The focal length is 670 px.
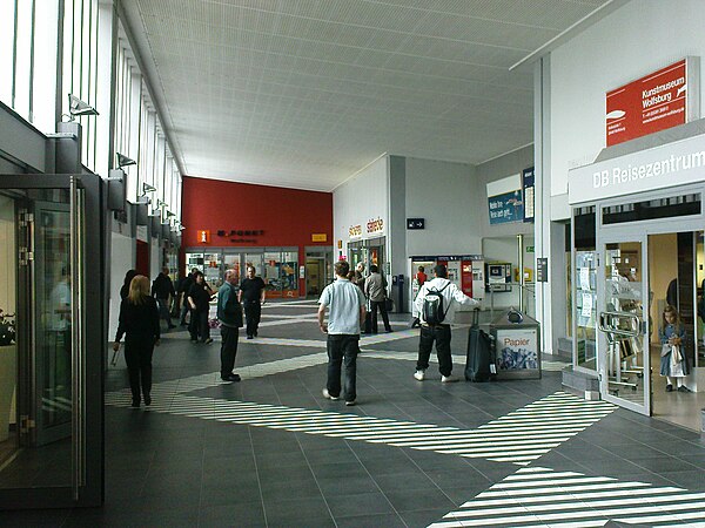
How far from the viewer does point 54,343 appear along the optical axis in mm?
4371

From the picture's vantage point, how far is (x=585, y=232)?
7516 millimetres

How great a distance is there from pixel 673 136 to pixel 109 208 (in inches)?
284

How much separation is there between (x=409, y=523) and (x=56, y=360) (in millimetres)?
2448

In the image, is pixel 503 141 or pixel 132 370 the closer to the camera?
pixel 132 370

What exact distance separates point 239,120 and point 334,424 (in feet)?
43.5

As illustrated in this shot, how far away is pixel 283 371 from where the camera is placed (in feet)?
30.2

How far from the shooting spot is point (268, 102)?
50.6ft

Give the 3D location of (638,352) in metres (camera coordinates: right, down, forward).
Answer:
(2.83, 0.88, 6.59)

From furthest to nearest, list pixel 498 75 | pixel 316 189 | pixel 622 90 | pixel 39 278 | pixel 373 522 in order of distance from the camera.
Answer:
pixel 316 189
pixel 498 75
pixel 622 90
pixel 39 278
pixel 373 522

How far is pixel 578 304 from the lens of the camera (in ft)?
25.7

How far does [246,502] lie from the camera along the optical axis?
13.3 feet

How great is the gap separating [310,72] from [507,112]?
4468 mm

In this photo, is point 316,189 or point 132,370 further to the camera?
point 316,189

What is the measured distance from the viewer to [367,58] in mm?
11266

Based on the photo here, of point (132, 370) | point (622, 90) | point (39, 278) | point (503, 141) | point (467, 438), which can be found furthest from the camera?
point (503, 141)

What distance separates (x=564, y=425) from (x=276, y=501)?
10.00 ft

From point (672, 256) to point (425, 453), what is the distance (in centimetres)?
720

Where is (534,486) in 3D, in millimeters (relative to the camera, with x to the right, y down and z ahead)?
(1178, 1445, 4328)

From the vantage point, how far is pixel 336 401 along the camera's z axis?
7113mm

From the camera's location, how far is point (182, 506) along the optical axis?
13.1 feet

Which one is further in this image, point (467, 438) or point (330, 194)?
point (330, 194)

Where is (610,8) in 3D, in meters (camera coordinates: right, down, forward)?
(3.23, -3.20, 8.36)
